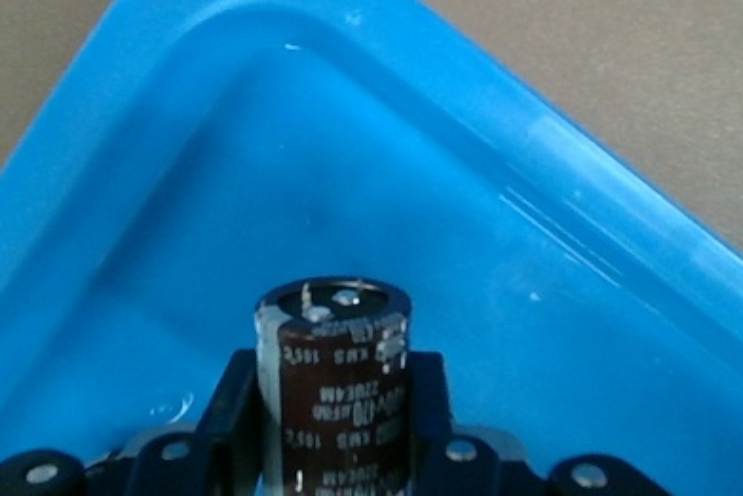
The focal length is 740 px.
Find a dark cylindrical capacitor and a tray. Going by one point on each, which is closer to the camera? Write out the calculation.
Dark cylindrical capacitor: pixel (331, 333), depth ≈ 12.9 cm
Tray: pixel (268, 118), depth ≈ 16.7 cm
Compare the depths: 12.9 < 16.7
Answer: dark cylindrical capacitor
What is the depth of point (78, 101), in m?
0.139
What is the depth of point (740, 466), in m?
0.186
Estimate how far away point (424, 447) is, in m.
0.121
